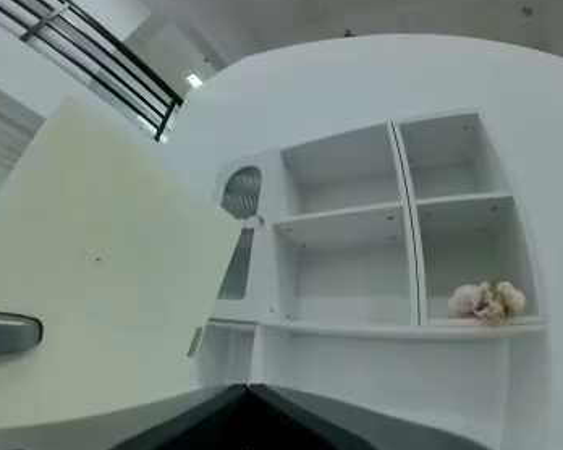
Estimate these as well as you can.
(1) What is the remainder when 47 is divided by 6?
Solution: The remainder is 5.
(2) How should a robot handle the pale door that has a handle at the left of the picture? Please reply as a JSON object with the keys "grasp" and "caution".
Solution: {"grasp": "Hold the door by its handle and swing it slowly about its hinges.", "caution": "Keep the arm clear of the door's edge and avoid striking the nearby cabinet."}
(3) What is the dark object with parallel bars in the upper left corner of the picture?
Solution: It is a black metal railing.
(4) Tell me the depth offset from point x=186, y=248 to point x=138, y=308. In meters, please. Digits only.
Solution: -0.050
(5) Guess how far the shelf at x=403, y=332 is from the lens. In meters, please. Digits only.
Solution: 0.481
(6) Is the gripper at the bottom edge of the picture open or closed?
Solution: The gripper appears to be closed, as its dark fingertips meet in the middle.
